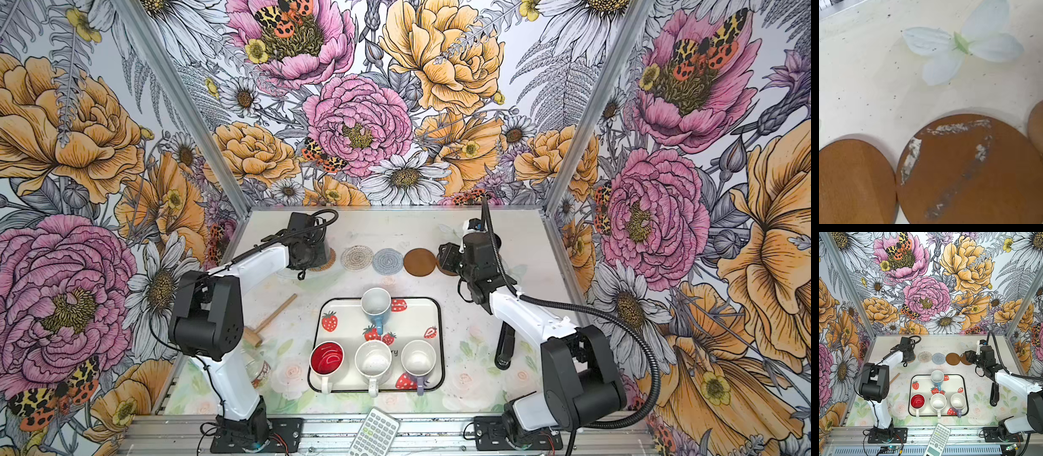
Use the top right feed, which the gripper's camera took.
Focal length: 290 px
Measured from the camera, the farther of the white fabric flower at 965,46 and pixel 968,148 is the white fabric flower at 965,46.
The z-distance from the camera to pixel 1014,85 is 12in.
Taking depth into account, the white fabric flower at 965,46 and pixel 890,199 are 7in apart.
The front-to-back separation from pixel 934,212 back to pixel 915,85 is 3in.
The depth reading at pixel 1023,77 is 12in.
